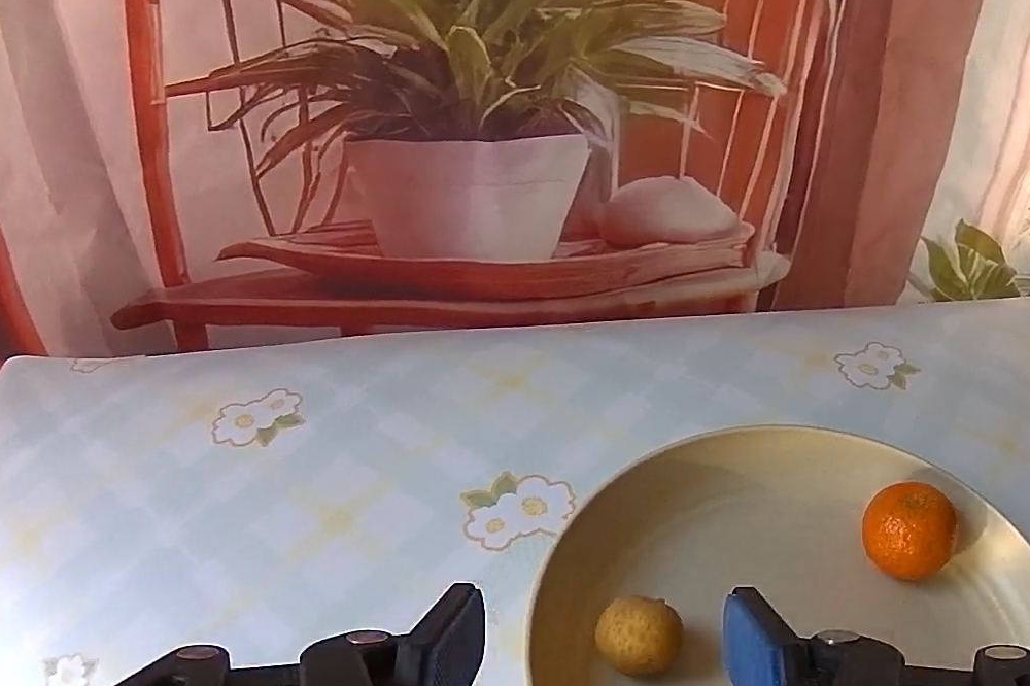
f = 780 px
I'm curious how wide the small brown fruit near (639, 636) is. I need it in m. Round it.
I'd estimate 0.03 m.

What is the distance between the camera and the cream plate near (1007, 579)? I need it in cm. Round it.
27 cm, roughly.

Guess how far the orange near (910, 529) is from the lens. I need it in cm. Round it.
The camera is 27 cm from the orange near (910, 529).

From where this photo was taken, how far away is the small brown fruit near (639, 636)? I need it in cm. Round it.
About 24 cm.

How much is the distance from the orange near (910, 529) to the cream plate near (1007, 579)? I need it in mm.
Around 49 mm.

